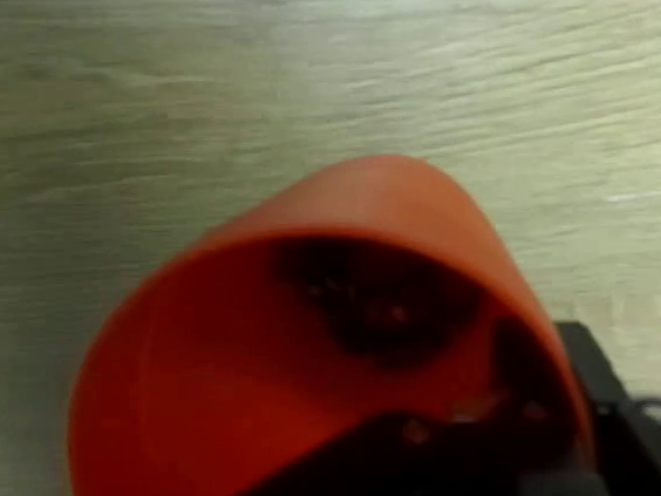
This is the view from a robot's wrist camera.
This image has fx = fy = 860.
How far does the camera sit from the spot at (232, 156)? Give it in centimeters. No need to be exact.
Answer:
28 centimeters.
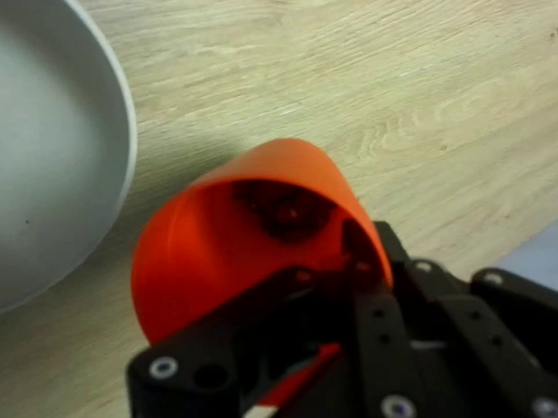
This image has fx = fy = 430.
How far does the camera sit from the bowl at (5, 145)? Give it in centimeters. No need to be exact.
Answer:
21 centimeters.
